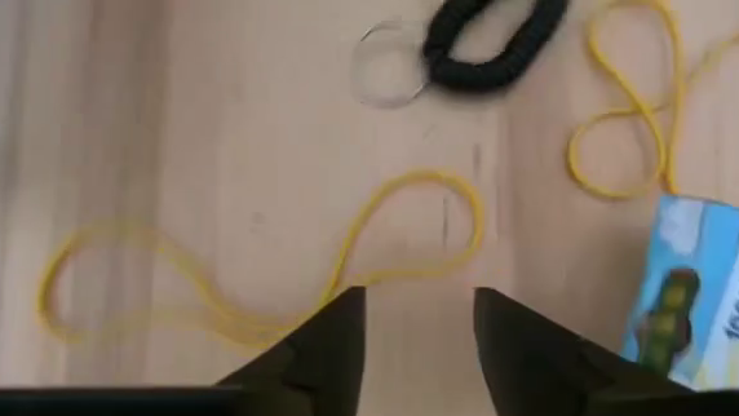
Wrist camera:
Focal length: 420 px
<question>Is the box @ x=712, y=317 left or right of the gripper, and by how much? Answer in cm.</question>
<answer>right by 6.9cm</answer>
